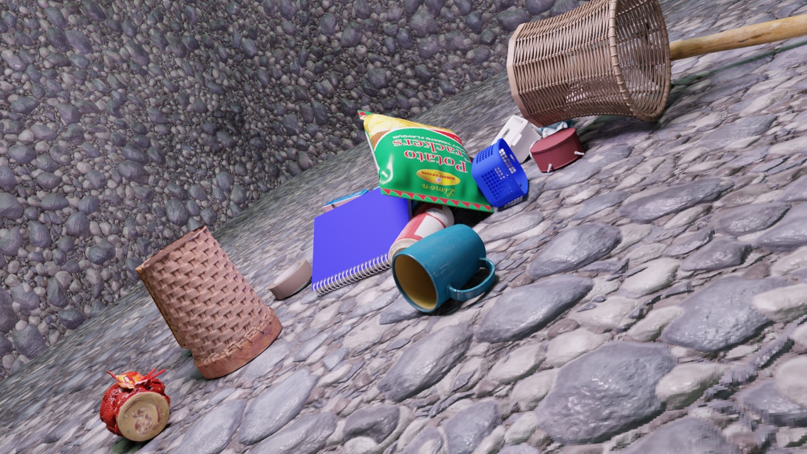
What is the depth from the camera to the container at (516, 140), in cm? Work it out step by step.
Edge pixels: (533, 125), (513, 153)
True size across the view ≈ 6.9 cm
Apparent size = √((533 − 513)² + (153 − 125)²) = 34 px
Focal length ≈ 580 px
Depth = focal length × true size / apparent size = 580 × 6.9 / 34 = 117.7 cm
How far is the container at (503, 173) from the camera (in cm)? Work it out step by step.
Edge pixels: (484, 149), (517, 203)
True size across the view ≈ 10.6 cm
Apparent size = √((517 − 484)² + (203 − 149)²) = 63 px
Depth = focal length × true size / apparent size = 580 × 10.6 / 63 = 97.6 cm
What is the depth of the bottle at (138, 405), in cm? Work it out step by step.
Edge pixels: (135, 371), (135, 441)
True size across the view ≈ 10.4 cm
Apparent size = 441 − 371 = 70 px
Depth = focal length × true size / apparent size = 580 × 10.4 / 70 = 86.2 cm
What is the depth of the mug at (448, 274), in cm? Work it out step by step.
Edge pixels: (397, 289), (485, 246)
True size across the view ≈ 12.1 cm
Apparent size = √((485 − 397)² + (289 − 246)²) = 98 px
Depth = focal length × true size / apparent size = 580 × 12.1 / 98 = 71.6 cm
